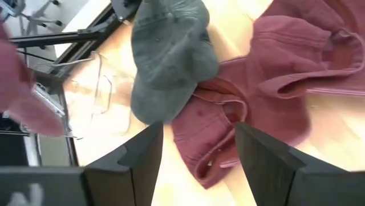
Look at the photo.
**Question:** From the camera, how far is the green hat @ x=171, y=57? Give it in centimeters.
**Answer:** Approximately 26.4 centimeters

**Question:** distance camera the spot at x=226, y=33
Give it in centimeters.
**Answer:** Approximately 35.4 centimeters

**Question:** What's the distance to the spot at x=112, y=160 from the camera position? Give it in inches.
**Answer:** Approximately 2.5 inches

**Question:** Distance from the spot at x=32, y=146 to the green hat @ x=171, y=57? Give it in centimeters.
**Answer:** Approximately 320.1 centimeters

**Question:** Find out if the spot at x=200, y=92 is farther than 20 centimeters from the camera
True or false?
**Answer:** True

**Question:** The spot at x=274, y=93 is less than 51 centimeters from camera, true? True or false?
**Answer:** True

